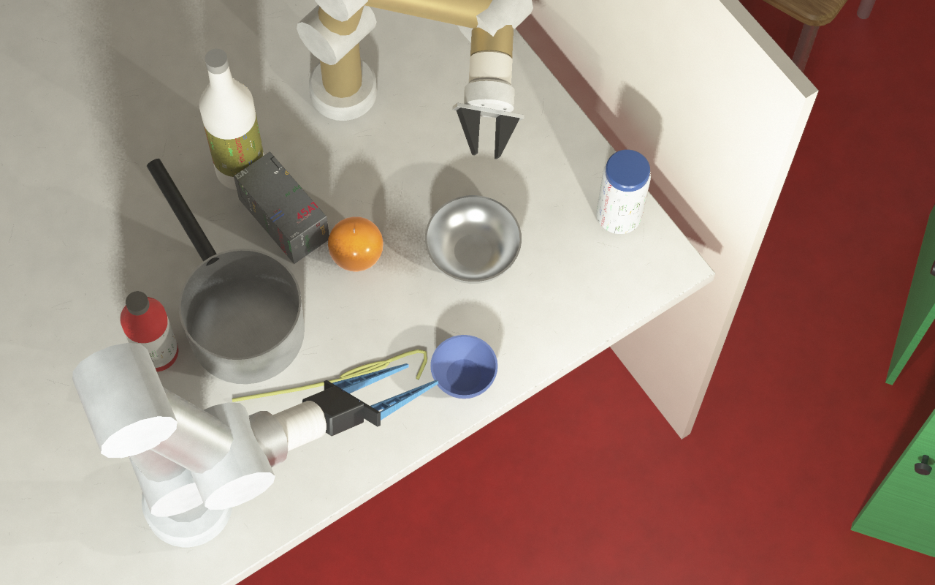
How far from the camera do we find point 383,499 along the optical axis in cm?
312.7

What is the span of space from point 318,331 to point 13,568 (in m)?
0.530

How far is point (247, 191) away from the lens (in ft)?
8.033

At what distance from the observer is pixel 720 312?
268.7cm

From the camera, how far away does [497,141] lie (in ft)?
7.911

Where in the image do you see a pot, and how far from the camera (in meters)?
(235, 303), 2.449 meters

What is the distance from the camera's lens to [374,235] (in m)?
2.432

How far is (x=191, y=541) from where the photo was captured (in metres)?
2.274

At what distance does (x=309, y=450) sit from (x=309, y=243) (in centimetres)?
30.9

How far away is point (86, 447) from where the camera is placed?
2357 mm

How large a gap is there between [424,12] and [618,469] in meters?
1.127

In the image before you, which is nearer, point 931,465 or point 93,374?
point 93,374

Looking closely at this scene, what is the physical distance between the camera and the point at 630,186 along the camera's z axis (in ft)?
7.806

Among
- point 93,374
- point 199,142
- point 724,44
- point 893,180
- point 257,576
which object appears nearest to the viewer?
point 93,374

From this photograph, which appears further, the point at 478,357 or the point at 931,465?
the point at 931,465

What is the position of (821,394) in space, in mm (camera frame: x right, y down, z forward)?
(675, 194, 3225)

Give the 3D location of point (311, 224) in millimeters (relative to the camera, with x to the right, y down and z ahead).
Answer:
(-224, -97, 2427)

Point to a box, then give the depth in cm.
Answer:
(282, 207), 243.9 cm

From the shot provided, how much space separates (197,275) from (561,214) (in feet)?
1.791
